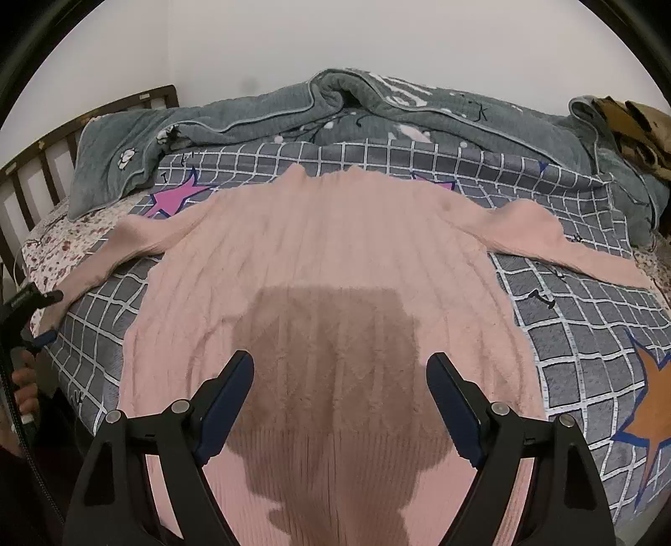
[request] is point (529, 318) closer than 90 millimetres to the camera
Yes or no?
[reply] No.
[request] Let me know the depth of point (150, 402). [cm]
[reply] I'd estimate 14.3 centimetres.
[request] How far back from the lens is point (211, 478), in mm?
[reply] It's 118 millimetres away.
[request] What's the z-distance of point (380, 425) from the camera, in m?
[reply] That's 0.129 metres.
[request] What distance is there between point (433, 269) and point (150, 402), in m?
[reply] About 0.262 metres.
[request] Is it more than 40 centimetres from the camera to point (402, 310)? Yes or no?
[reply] No.
